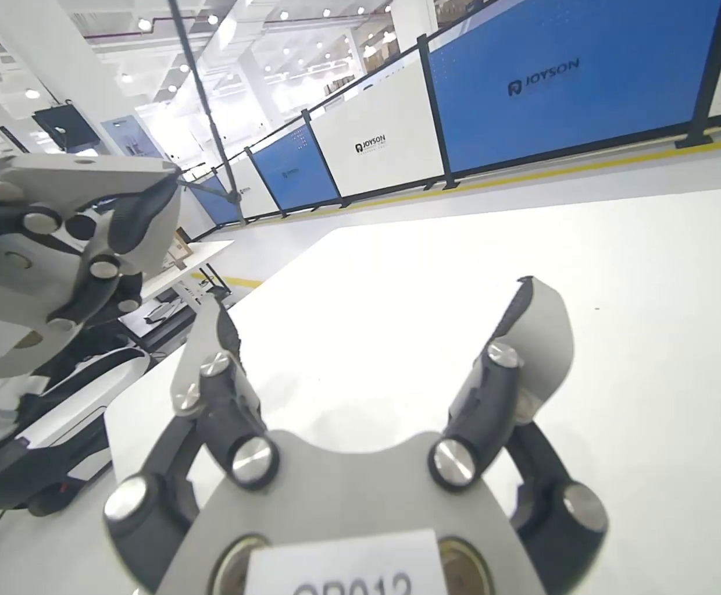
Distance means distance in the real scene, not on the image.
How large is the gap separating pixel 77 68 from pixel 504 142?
14.613ft

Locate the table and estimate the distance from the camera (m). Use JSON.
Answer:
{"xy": [421, 269], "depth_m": 0.396}

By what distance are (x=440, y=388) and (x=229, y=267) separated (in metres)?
3.199

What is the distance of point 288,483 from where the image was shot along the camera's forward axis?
0.186 ft

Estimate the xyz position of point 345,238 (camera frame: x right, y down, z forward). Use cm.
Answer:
(-3.0, -14.2, 61.5)

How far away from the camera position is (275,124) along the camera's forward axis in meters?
4.890

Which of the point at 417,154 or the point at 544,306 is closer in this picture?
the point at 544,306

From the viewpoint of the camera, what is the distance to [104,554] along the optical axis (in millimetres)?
1034

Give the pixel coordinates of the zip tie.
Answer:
(204, 99)

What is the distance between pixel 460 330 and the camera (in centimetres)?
27.8

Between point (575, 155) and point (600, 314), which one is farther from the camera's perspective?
point (575, 155)

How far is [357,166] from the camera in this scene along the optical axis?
2.734 metres

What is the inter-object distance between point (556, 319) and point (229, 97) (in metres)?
6.407

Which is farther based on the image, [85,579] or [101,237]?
[85,579]

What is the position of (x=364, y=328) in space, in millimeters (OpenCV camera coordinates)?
(8, 38, 339)

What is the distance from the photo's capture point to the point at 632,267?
254 millimetres

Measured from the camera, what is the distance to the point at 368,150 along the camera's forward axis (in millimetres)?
2551

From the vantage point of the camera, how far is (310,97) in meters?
5.009

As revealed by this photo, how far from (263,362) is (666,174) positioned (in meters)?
2.153
